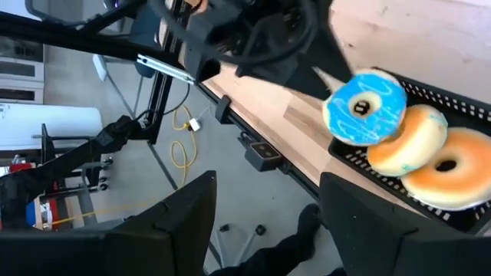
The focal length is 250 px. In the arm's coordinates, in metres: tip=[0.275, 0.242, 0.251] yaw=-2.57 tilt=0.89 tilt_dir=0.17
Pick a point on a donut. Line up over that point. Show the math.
Donut: at (400, 156)
Spot straight below the gripper: (405, 153)
Gap right in the image: about -0.004 m
Gap up in the image: about -0.003 m
Image right, in the arm's axes = (cos(yaw), sin(yaw)) = (cos(-2.57), sin(-2.57)) = (-0.841, -0.541)
Image up, in the arm's axes = (-sin(yaw), cos(yaw)) = (0.541, -0.841)
Move = gap right * image right + gap up * image up = -0.004 * (-0.841, -0.541) + (-0.003) * (0.541, -0.841) = (0.002, 0.005) m
Target = tip + move = (0.275, 0.242) + (0.002, 0.005) = (0.277, 0.247) m
Length of the move = sqrt(0.002^2 + 0.005^2) = 0.005 m
Lined up before moving (within 0.02 m)? 0.005 < 0.02, so yes
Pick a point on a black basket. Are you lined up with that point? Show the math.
Black basket: at (468, 112)
Spot straight below the gripper: (405, 153)
Gap right in the image: about 0.037 m
Gap up in the image: about 0.039 m
Image right, in the arm's axes = (cos(yaw), sin(yaw)) = (cos(-2.57), sin(-2.57)) = (-0.841, -0.541)
Image up, in the arm's axes = (-sin(yaw), cos(yaw)) = (0.541, -0.841)
Move = gap right * image right + gap up * image up = 0.037 * (-0.841, -0.541) + 0.039 * (0.541, -0.841) = (-0.010, -0.053) m
Target = tip + move = (0.275, 0.242) + (-0.010, -0.053) = (0.265, 0.189) m
Length of the move = sqrt((-0.010)^2 + (-0.053)^2) = 0.054 m
Lined up (within 0.02 m)? 0.054 >= 0.02, so no
